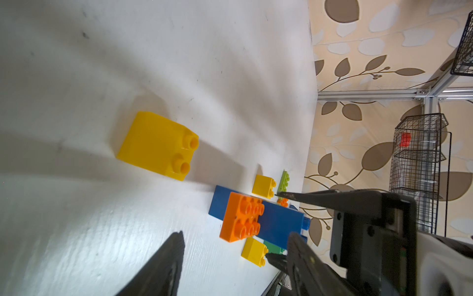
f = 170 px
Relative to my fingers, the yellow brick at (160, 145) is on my left.
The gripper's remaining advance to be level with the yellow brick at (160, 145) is 2.8 cm.
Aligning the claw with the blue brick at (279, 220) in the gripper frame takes 4.0 cm right and 3.4 cm down.
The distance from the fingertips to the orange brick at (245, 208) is 3.2 cm.
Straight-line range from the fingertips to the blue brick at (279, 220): 6.8 cm.
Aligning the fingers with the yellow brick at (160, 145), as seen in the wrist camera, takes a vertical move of 4.4 cm up.
